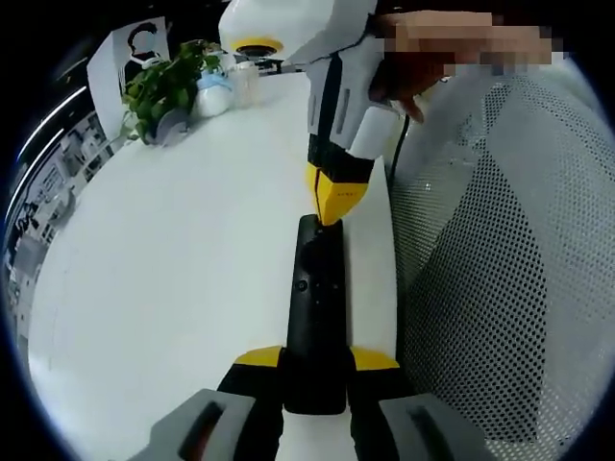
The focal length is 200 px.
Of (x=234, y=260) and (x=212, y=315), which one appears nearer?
(x=212, y=315)

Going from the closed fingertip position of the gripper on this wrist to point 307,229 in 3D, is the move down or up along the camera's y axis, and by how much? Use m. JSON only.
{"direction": "up", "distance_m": 0.064}

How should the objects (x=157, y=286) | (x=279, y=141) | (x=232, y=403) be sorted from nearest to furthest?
(x=232, y=403), (x=157, y=286), (x=279, y=141)

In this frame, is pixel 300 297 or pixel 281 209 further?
pixel 281 209

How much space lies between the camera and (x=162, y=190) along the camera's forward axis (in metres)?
0.243

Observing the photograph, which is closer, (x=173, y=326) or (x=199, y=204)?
(x=173, y=326)

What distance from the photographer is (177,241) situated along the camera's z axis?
0.182 meters

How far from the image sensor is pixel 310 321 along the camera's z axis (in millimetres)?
125

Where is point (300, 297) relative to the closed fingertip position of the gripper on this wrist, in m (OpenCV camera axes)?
(-0.009, -0.015, 0.011)

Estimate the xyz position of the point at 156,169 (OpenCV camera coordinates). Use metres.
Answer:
(-0.329, -0.155, 0.294)

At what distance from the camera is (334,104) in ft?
0.360

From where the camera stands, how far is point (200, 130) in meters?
0.383

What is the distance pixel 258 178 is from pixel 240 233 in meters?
0.087

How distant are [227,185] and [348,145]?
188mm

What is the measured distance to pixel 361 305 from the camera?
14.1 cm

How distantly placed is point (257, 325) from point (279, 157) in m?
0.221

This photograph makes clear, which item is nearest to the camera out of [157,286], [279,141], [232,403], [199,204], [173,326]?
[232,403]

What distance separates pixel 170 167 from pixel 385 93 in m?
0.379

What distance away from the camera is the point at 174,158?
1.002 feet

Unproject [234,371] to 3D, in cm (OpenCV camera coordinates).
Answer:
(-3.8, 5.8, 7.5)

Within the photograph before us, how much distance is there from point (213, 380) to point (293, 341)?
71 mm

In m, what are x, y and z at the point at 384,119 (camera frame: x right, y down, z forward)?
(0.032, -0.061, 0.080)

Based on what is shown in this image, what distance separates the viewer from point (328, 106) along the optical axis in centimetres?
11.2

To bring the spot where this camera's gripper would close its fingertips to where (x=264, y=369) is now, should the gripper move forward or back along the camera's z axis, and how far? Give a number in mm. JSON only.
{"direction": "back", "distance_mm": 44}

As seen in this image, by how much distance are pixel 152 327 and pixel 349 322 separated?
0.574ft

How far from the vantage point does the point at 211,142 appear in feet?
1.050

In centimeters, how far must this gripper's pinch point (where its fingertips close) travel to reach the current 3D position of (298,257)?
5.1
